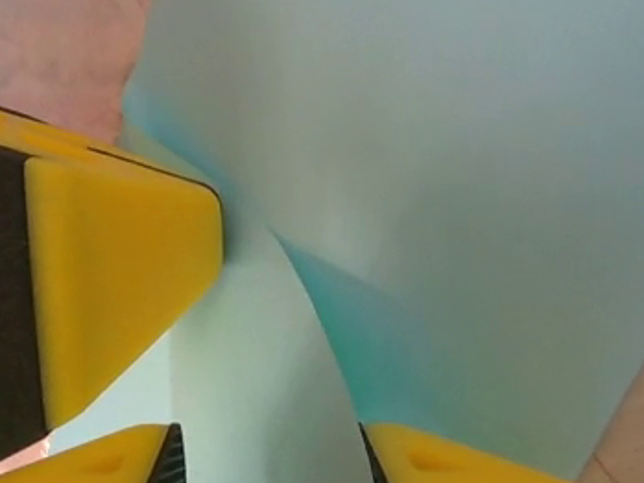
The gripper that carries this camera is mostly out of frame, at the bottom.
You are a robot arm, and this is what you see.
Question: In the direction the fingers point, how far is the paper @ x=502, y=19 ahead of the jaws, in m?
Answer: 0.022 m

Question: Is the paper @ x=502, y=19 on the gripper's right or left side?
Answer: right

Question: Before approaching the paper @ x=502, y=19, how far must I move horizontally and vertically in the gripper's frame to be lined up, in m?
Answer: 0.029 m right / 0.052 m up

